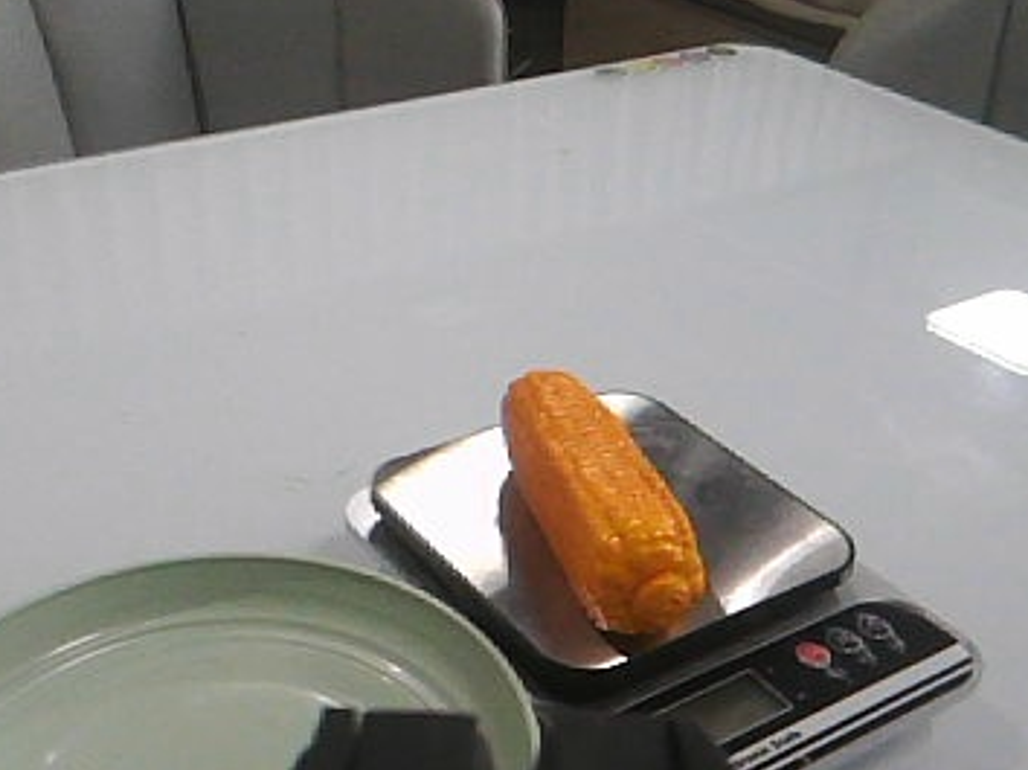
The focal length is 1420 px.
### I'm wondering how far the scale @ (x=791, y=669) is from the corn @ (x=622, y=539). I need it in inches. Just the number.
3.1

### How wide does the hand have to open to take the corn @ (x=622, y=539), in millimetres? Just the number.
42

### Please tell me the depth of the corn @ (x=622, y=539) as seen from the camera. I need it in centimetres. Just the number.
43.7

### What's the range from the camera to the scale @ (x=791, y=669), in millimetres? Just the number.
469

